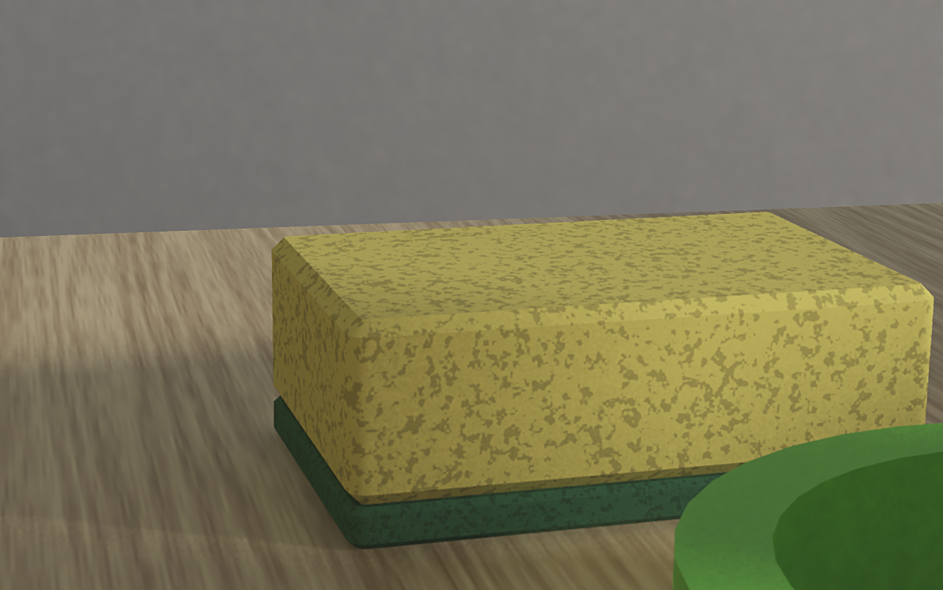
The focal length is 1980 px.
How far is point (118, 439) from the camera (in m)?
0.312
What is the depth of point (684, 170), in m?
3.067
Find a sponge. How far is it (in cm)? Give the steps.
Position in the image: (575, 366)
Edges: (280, 394), (929, 362)
Apparent size = sqrt((929 - 280)**2 + (394 - 362)**2) = 650 px
True size ~ 9.7 cm
Depth = focal length * true size / apparent size = 1980 * 9.7 / 650 = 29.5 cm
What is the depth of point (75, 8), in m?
3.321
